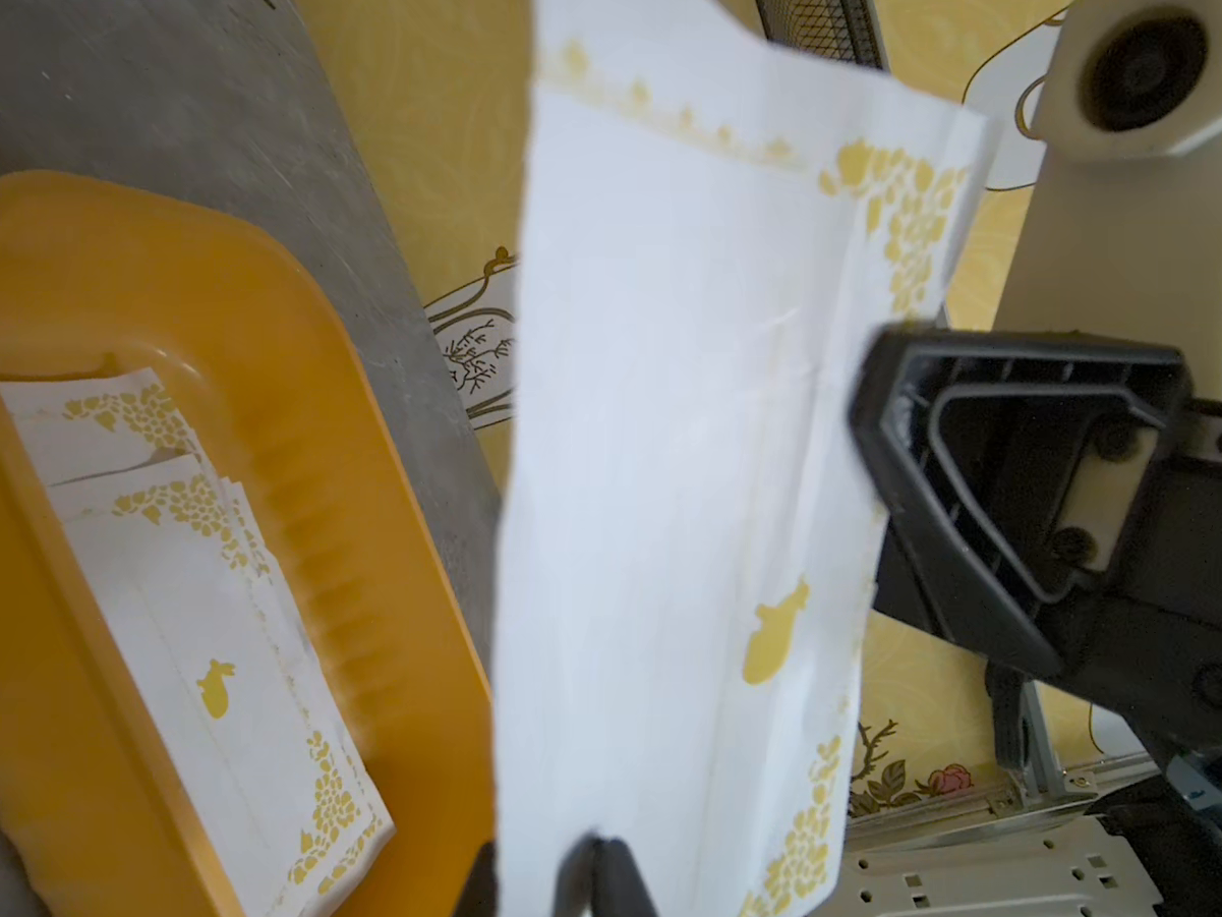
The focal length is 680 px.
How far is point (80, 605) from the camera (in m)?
0.133
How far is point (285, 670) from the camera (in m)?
0.250
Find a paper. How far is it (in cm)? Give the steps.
Location: (163, 529)
Edge pixels: (93, 380), (335, 907)
Size in the image = √((335 - 93)² + (907 - 380)²) = 580 px
Real size ≈ 18.4 cm
Distance from the camera = focal length × real size / size in the image = 680 × 18.4 / 580 = 21.6 cm
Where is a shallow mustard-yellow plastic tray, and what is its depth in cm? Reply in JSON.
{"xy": [81, 275], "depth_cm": 19.5}
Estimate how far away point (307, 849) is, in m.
0.234
